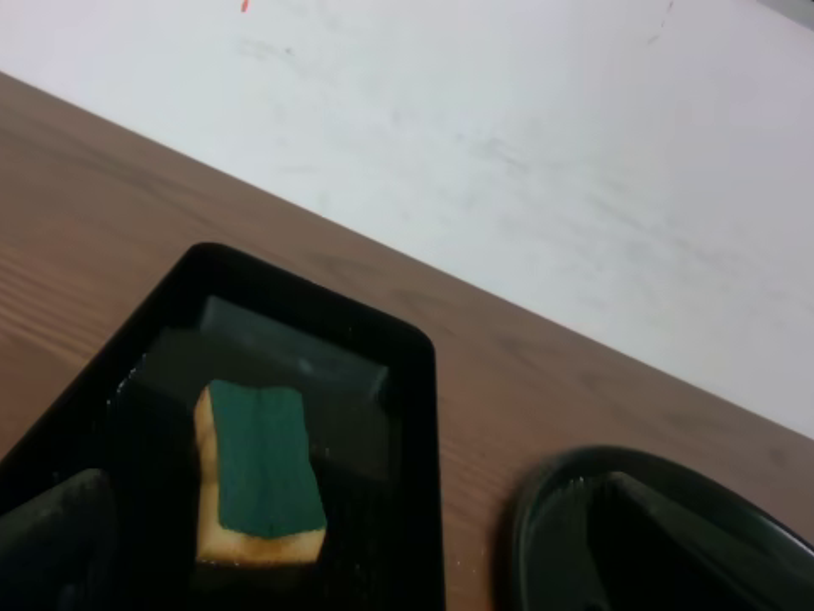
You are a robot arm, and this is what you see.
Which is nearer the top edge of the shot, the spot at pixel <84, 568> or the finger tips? The finger tips are closer to the top edge than the spot at pixel <84, 568>.
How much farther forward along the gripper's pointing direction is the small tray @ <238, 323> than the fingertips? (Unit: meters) Around 0.278 meters forward.
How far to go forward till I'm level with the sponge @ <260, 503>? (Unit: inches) 4.9 inches in the pointing direction.
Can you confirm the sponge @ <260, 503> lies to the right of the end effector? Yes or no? No.
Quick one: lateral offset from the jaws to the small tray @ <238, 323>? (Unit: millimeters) About 82 millimeters left.
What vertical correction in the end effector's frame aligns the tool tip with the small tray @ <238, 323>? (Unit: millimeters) The gripper should go 111 millimeters down.
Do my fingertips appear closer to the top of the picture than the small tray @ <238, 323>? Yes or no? No.
